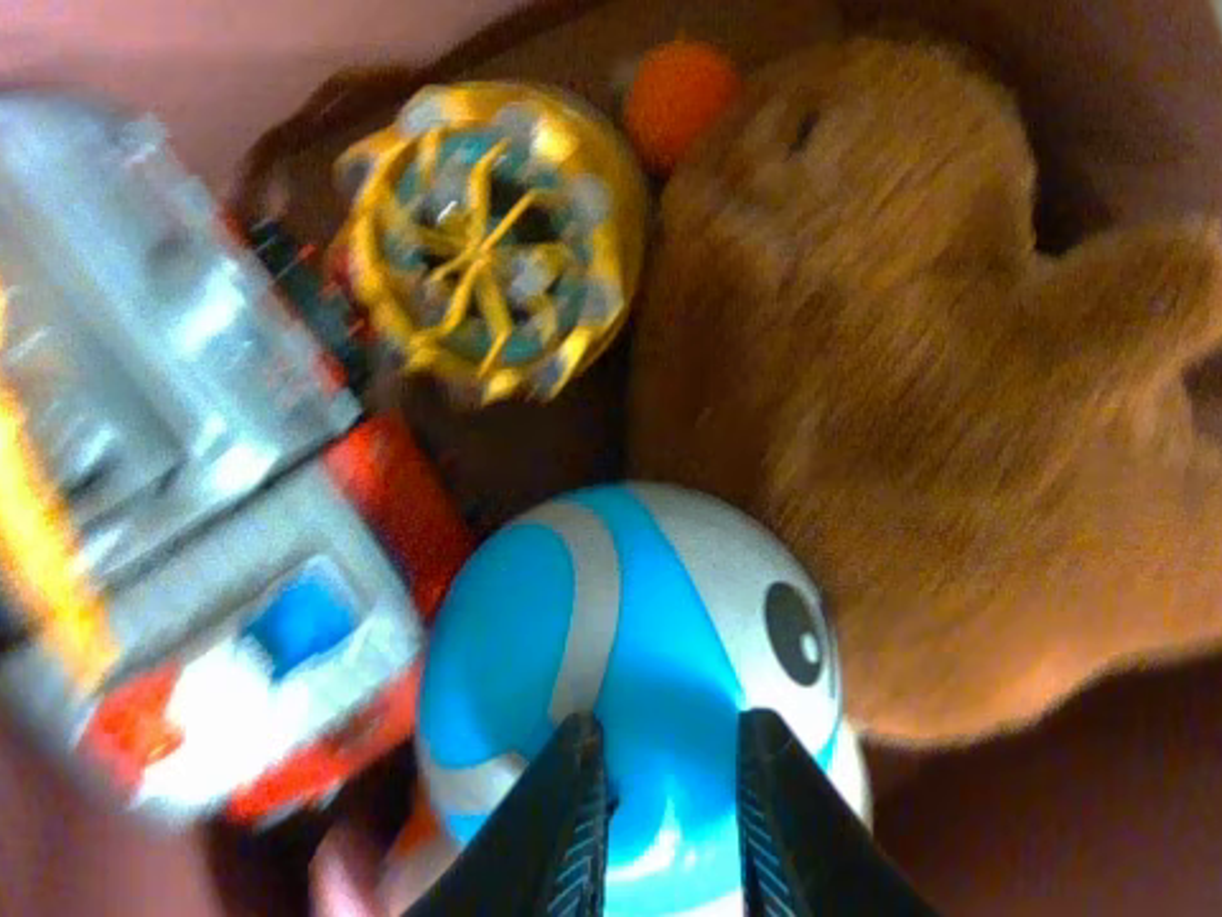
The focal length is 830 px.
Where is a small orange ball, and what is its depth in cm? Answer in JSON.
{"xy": [675, 100], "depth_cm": 14.9}
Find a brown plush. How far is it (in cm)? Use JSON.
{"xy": [981, 459], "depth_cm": 11.5}
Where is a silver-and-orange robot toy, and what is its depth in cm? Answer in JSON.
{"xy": [141, 510], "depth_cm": 9.4}
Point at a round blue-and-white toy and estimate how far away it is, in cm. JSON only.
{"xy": [625, 640], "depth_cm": 9.8}
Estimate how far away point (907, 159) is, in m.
0.12
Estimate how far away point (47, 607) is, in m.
0.09
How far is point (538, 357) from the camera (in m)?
0.14
